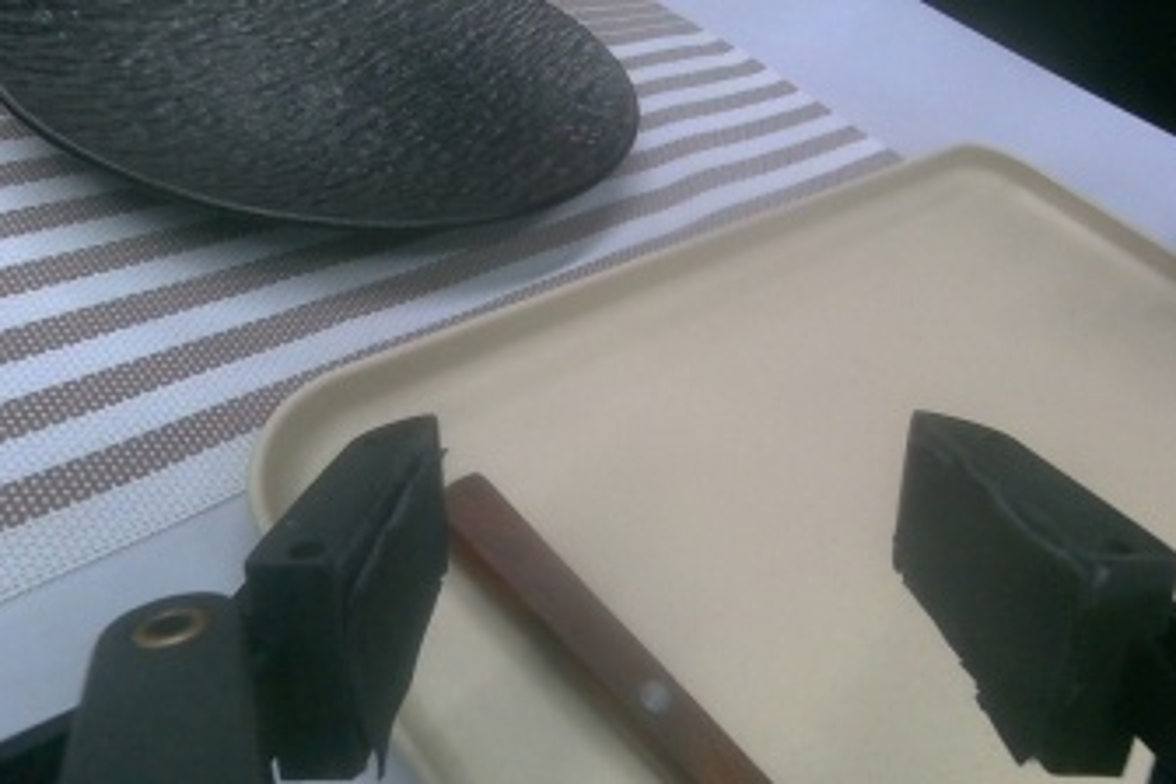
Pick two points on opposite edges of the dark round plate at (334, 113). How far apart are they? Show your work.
Physical size: about 18.7 cm
Edges: (15, 113), (635, 113)
Size in pixels = 635 - 15 = 620 px
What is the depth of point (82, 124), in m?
0.205
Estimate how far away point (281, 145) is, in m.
0.239
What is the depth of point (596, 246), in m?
0.258
